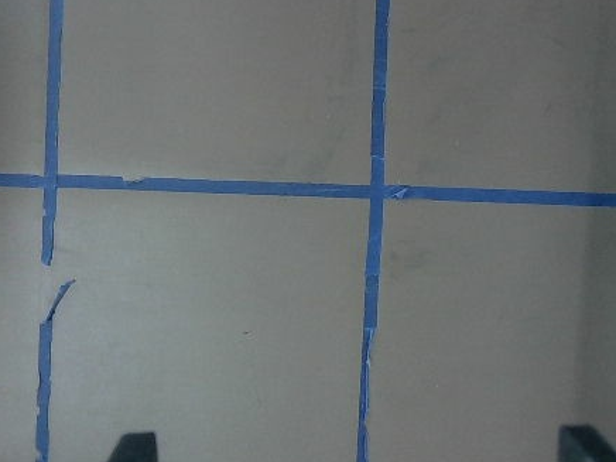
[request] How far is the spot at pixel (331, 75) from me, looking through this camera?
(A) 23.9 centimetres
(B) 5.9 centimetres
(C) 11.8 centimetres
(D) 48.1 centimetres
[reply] D
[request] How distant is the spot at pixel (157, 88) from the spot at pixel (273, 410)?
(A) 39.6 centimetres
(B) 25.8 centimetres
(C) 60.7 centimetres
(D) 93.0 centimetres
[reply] B
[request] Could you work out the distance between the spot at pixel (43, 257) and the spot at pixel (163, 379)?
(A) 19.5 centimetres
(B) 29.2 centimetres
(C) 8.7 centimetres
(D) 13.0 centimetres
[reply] D
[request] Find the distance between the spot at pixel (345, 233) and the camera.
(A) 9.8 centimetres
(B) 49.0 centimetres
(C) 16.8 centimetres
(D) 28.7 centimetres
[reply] B
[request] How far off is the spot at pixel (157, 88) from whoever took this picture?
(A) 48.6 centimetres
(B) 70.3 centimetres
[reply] A
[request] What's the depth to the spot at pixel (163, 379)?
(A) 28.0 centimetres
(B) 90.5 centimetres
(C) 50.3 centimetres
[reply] C
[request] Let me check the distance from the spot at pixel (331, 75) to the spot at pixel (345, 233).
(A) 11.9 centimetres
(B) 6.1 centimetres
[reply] A
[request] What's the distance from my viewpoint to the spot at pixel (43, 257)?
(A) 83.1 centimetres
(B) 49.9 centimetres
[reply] B
